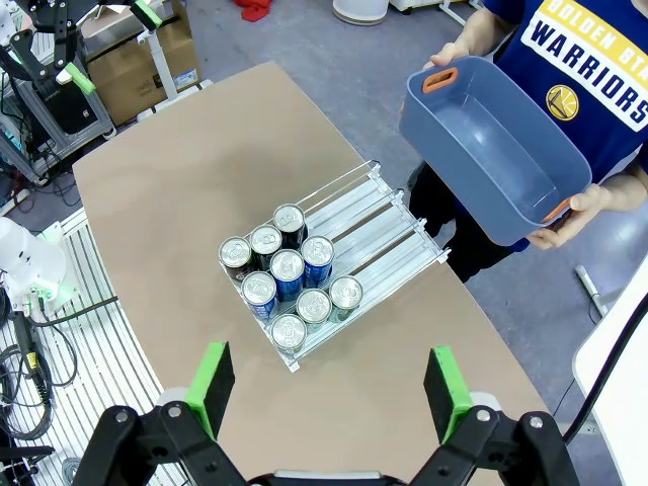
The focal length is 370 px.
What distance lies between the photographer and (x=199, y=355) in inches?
24.50

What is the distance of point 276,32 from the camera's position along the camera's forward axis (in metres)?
2.107

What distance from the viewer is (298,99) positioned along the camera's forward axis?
83.5 cm

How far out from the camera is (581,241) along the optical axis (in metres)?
1.817

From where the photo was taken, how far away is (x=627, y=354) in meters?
0.682

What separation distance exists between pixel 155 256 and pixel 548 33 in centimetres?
82.0

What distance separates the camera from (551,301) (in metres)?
1.687

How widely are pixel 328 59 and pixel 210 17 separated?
994mm

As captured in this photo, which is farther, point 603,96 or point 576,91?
point 576,91

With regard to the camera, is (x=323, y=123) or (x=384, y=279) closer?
(x=384, y=279)

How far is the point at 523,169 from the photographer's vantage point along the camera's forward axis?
531 mm

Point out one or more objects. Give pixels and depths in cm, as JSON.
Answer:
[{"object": "cans", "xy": [289, 272], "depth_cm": 54.0}, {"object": "dispenser", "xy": [390, 217], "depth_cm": 73.7}, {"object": "bin", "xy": [496, 151], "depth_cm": 55.0}]

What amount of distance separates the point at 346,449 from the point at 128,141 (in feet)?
2.712

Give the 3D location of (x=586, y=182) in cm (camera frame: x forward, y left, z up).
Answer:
(44.1, -39.6, 10.8)

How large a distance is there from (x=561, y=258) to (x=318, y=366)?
5.836 ft

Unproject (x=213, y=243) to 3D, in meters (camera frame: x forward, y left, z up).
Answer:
(0.697, 0.218, 0.022)

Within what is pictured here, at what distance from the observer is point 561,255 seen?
1.776 metres

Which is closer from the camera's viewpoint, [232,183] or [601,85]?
[601,85]
